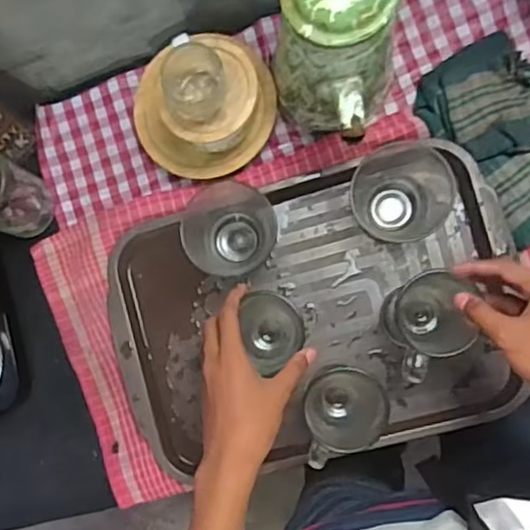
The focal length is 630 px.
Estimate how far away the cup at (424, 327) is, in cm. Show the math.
Edge pixels: (393, 343), (477, 286)
Physical span: about 9.8 cm
Span in pixels = sqrt((477 - 393)^2 + (343 - 286)^2) = 102 px
Distance = focal length * physical span / span in pixels = 630 * 9.8 / 102 = 60.5 cm
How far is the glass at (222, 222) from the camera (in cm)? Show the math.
Edge pixels: (179, 229), (277, 229)
Physical span: about 10.4 cm
Span in pixels = 277 - 179 = 98 px
Distance = focal length * physical span / span in pixels = 630 * 10.4 / 98 = 66.9 cm
